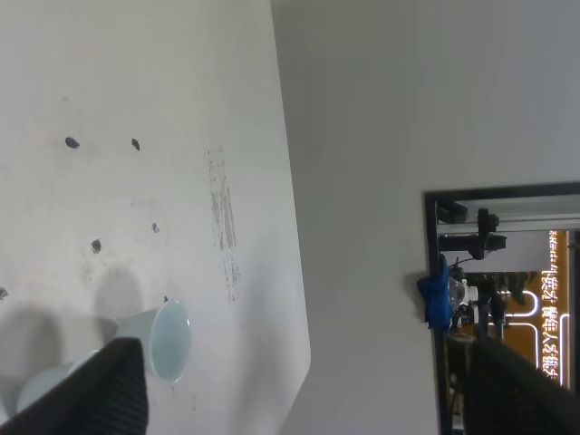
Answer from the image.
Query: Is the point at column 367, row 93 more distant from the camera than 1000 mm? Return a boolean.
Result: false
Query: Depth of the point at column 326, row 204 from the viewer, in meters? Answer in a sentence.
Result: The point at column 326, row 204 has a depth from the camera of 0.908 m.
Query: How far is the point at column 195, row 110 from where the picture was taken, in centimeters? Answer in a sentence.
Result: Seen from the camera, the point at column 195, row 110 lies at a depth of 56.5 cm.
